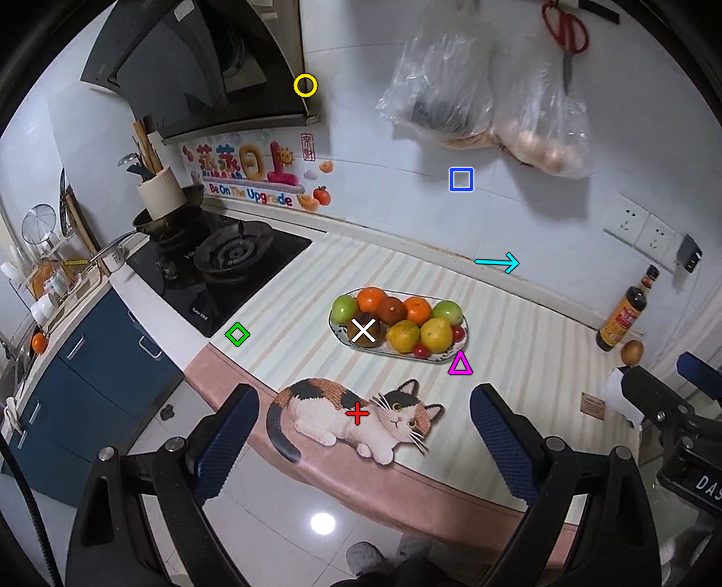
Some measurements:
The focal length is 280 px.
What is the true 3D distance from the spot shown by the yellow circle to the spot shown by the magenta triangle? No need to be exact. My estimate is 72 cm.
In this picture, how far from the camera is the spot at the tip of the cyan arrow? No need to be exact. Maybe 58 cm.
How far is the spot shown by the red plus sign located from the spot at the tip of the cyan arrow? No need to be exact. It's about 49 cm.
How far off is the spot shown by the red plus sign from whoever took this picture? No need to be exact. The camera is 45 cm from the spot shown by the red plus sign.
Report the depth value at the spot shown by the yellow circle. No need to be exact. 50 cm.
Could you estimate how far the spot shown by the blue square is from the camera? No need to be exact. About 51 cm.
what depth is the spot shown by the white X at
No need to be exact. Roughly 48 cm.
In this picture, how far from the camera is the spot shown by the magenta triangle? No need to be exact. Looks like 50 cm.
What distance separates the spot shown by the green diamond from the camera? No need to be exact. Maybe 56 cm.
